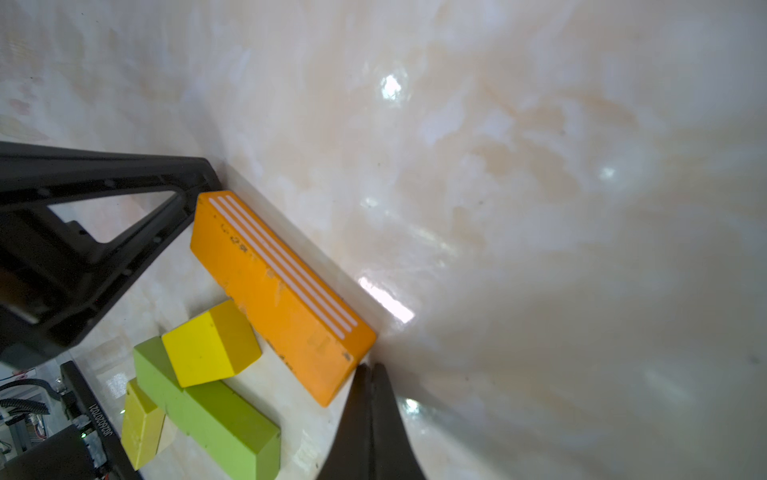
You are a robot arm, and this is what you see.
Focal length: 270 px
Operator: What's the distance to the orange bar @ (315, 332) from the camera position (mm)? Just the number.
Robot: 85
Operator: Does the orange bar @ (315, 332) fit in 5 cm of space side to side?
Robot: yep
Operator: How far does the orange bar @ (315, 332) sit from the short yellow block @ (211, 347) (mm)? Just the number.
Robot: 70
